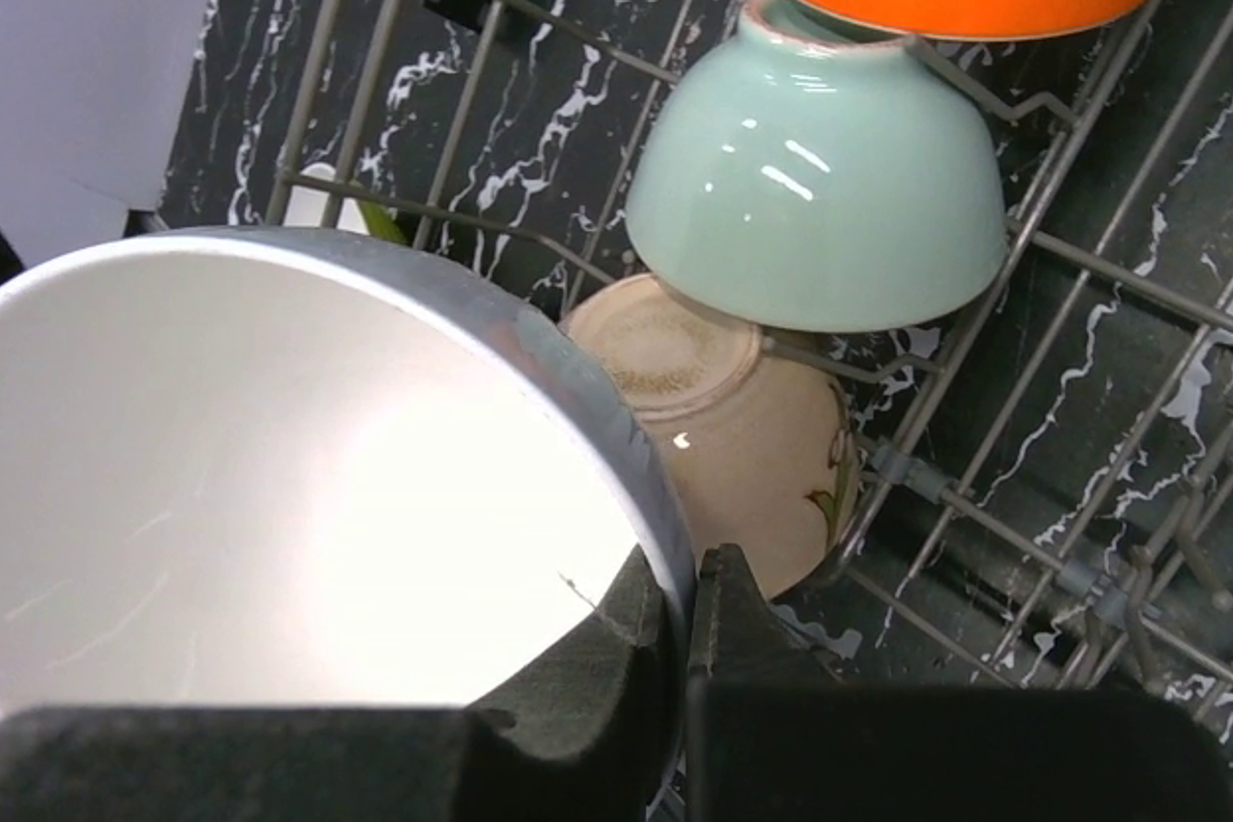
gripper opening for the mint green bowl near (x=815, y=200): 0.11 m
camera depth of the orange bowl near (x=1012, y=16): 0.21 m
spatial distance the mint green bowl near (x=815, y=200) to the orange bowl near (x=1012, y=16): 0.06 m
